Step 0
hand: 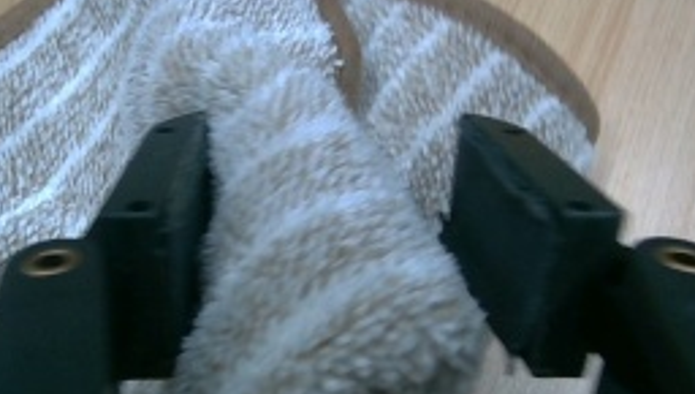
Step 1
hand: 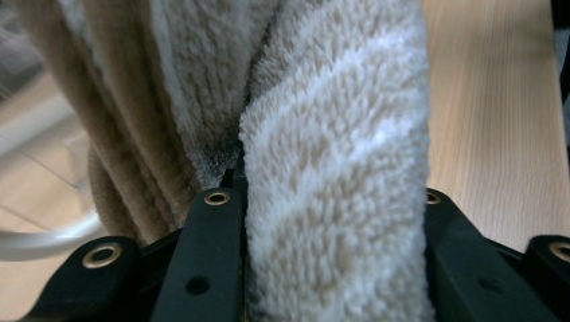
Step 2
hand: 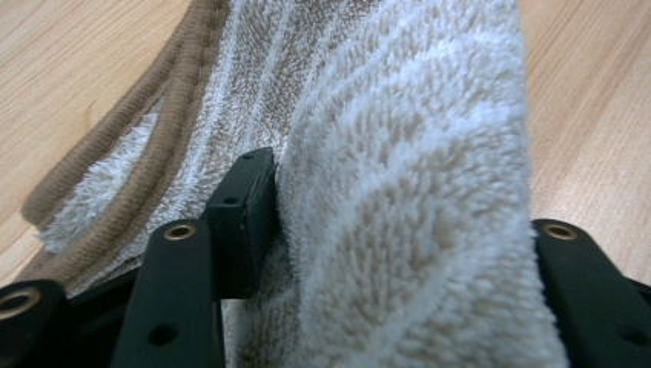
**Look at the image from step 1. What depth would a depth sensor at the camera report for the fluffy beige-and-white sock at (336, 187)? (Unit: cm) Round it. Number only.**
6

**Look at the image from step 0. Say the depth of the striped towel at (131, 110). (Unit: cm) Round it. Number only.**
10

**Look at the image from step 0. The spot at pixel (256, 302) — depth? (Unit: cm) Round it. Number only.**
7

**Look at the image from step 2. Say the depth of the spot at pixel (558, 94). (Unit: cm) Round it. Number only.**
13

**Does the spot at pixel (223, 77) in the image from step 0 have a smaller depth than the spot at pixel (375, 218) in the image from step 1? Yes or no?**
no

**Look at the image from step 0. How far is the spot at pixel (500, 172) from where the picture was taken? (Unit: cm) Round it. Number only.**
8

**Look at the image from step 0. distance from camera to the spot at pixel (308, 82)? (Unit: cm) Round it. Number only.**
9

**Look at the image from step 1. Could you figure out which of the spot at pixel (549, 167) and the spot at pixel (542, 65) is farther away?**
spot at pixel (542, 65)

